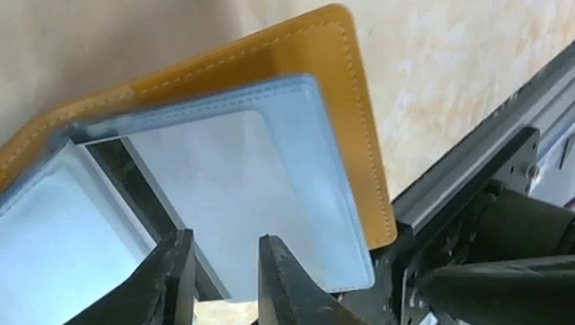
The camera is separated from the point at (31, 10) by 14.3cm.
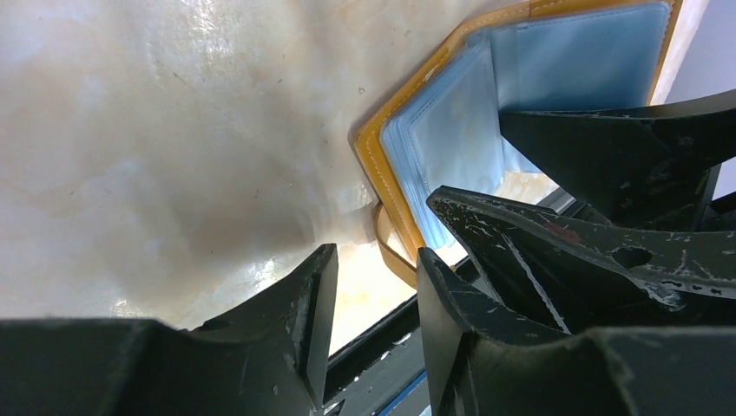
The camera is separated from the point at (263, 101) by 11.1cm.
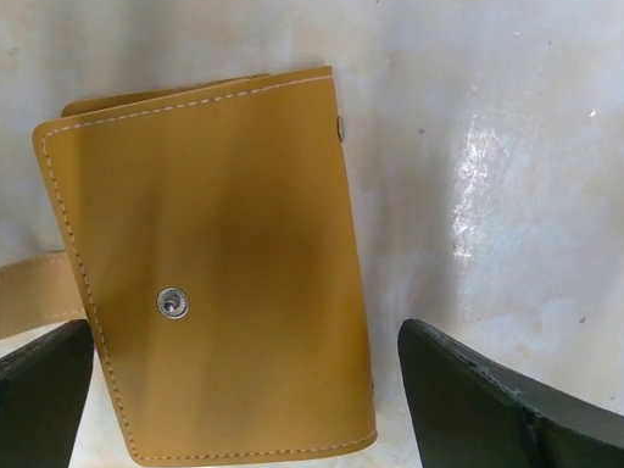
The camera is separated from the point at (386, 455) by 16.5cm.
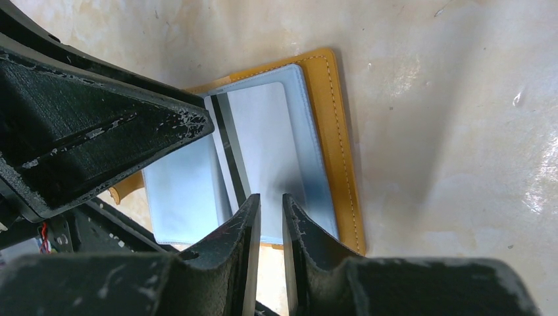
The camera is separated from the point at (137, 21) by 19.0cm.
